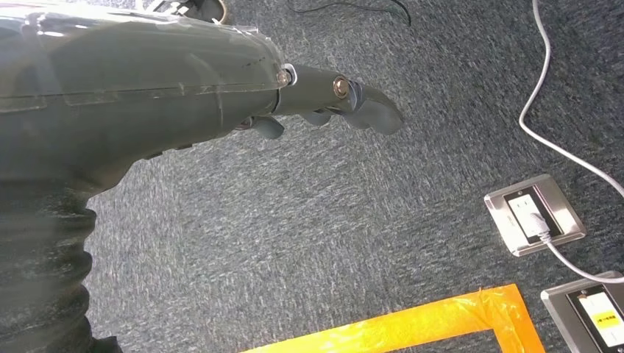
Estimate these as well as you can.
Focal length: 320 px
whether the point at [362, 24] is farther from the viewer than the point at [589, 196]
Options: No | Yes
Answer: Yes
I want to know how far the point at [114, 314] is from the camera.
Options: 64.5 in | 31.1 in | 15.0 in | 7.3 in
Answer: 31.1 in
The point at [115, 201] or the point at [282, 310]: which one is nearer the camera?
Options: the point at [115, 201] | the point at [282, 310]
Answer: the point at [282, 310]
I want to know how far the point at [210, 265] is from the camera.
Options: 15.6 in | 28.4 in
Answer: 28.4 in
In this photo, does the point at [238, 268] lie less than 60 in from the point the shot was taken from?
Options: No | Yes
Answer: Yes
